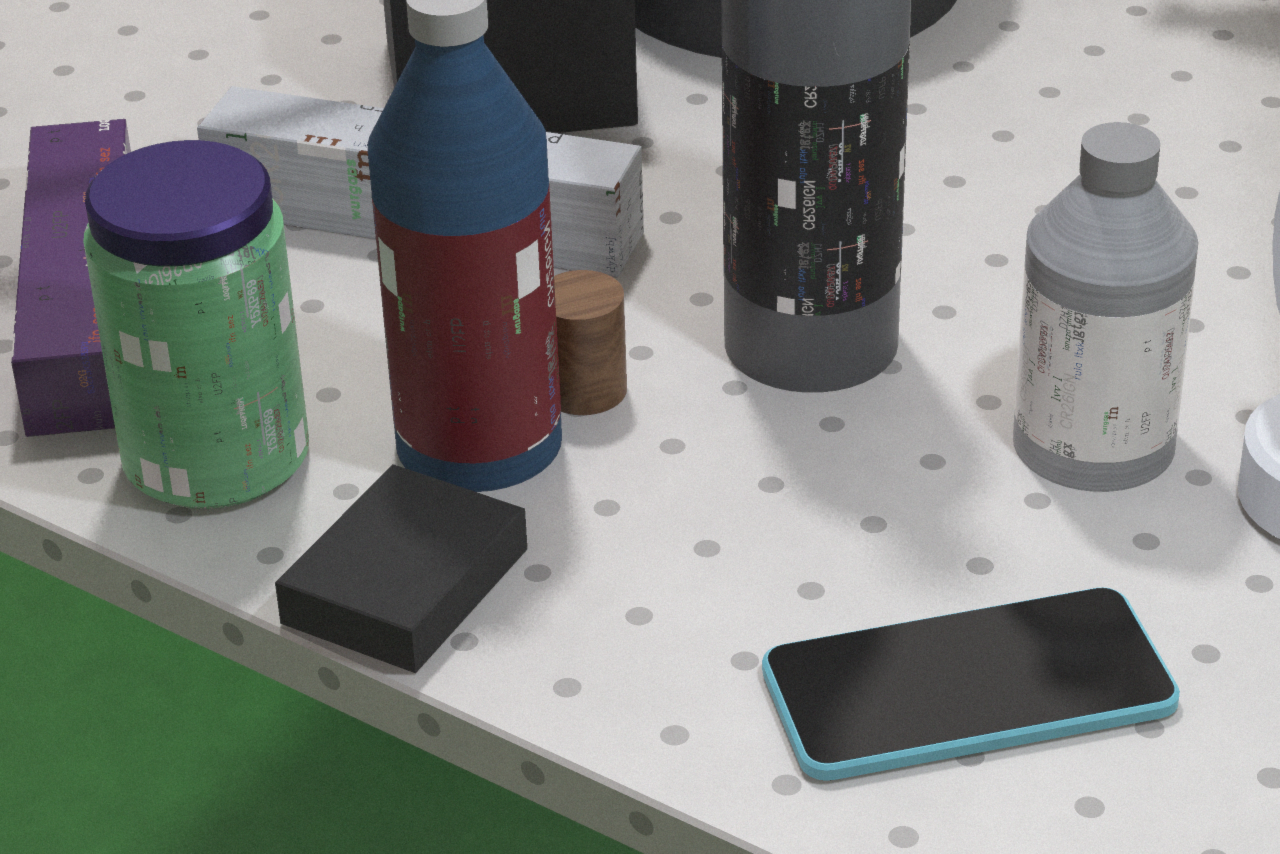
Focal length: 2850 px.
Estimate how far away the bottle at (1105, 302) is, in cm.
117.4
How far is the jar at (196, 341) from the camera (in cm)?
114.3
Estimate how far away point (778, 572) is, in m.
1.12
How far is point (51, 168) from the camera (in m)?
1.30
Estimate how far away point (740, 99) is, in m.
1.14
